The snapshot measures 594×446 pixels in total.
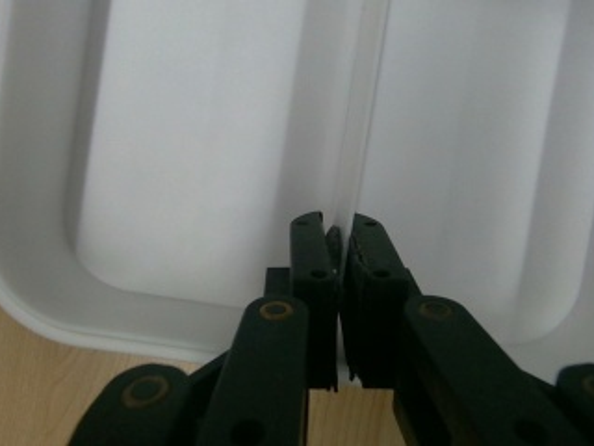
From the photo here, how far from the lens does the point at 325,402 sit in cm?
22.2

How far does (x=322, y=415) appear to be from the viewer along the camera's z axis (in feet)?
0.729

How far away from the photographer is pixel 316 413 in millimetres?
221

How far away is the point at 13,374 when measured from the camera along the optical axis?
211 mm

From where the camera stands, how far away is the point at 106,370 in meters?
0.214

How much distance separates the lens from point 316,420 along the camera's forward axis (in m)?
0.222

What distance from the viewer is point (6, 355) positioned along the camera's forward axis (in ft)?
0.689
